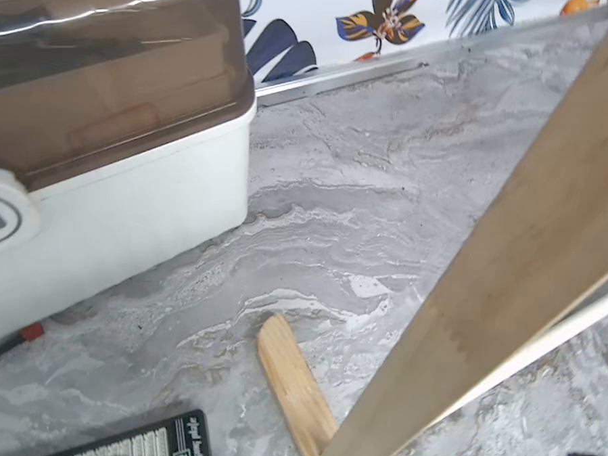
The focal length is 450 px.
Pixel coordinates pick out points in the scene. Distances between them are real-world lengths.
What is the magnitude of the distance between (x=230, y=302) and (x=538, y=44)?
530mm

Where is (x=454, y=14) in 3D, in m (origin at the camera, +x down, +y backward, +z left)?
(-0.264, -0.578, -0.200)

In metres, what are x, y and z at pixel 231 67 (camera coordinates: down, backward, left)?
(-0.088, -0.271, 0.040)

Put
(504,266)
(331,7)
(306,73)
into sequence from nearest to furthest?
(504,266) → (331,7) → (306,73)

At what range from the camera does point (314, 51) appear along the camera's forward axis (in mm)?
528

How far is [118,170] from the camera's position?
0.27 m

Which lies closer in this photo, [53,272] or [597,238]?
[597,238]

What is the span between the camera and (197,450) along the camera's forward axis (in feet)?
0.98

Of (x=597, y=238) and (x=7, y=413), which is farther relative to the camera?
(x=7, y=413)

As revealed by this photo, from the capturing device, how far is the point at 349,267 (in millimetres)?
393

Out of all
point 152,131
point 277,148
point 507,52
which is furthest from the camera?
point 507,52

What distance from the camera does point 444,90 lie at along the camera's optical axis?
52.6cm

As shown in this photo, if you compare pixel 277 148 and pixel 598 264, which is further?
pixel 277 148

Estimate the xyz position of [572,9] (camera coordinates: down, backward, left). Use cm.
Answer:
(-33.0, -68.3, -43.4)

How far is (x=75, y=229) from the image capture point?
0.29m

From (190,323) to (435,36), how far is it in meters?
0.47

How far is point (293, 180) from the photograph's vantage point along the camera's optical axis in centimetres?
43.9

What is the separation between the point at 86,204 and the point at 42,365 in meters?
0.13

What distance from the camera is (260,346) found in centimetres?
34.1

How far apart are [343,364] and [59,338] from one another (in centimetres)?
20.7

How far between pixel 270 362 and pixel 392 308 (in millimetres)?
110

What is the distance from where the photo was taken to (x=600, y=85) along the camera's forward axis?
0.242ft

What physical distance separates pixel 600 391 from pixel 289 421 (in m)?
0.25
